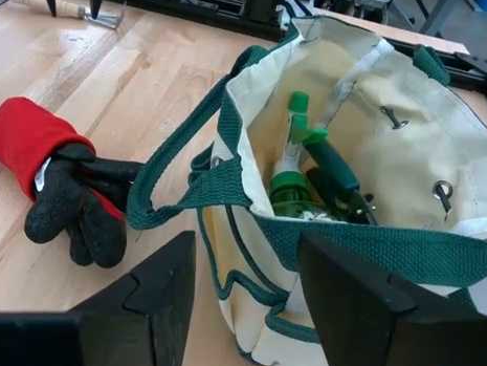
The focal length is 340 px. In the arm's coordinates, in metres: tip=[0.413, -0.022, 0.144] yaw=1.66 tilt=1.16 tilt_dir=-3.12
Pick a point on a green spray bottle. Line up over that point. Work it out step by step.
Green spray bottle: at (295, 167)
Spot straight below the gripper: below the picture
Offset right in the picture ≈ 0.061 m
Offset up in the picture ≈ 0.119 m
Picture right, in the arm's axes = (cos(yaw), sin(yaw)) = (cos(1.66), sin(1.66)) = (-0.089, 0.996)
Picture up, in the arm's axes = (-sin(yaw), cos(yaw)) = (-0.996, -0.089)
Move = offset right × picture right + offset up × picture up = 0.061 × (-0.089, 0.996) + 0.119 × (-0.996, -0.089) = (-0.124, 0.050) m
Goal = tip + move = (0.413, -0.022) + (-0.124, 0.050) = (0.289, 0.028) m
Distance to move = √((-0.124)² + 0.050²) = 0.134 m
Lined up before the move (within 0.02 m)? 0.134 ≥ 0.02, so no
